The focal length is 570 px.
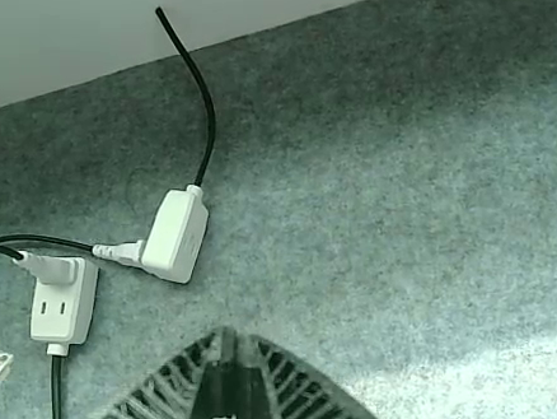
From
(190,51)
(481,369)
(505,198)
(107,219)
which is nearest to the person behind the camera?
(481,369)

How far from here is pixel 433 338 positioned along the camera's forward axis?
30.5cm

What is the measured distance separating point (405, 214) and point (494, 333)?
0.082m

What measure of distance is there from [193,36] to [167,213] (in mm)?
143

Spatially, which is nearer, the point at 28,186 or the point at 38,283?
the point at 38,283

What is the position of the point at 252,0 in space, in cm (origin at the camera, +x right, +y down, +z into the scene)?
(-1.7, -13.8, 38.8)

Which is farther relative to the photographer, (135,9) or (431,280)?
(135,9)

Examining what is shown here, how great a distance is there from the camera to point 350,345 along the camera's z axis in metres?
0.310

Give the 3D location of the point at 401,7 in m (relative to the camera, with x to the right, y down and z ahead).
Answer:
(0.084, -0.138, 0.401)

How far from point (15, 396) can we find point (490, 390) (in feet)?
0.865

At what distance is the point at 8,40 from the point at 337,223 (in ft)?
0.790

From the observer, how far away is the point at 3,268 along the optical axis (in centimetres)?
36.8

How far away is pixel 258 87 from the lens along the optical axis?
0.393 metres

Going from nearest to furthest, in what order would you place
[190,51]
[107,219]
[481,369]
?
[481,369] < [107,219] < [190,51]

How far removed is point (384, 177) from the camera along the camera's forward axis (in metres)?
0.350

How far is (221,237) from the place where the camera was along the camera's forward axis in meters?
0.350

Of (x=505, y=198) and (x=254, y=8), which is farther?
(x=254, y=8)

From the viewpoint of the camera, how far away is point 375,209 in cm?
34.2

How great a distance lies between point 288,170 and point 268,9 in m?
0.117

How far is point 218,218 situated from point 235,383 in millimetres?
242

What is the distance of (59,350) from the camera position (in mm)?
328

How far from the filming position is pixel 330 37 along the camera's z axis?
40.1 centimetres

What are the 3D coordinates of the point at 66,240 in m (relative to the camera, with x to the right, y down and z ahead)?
(-0.134, 0.019, 0.364)
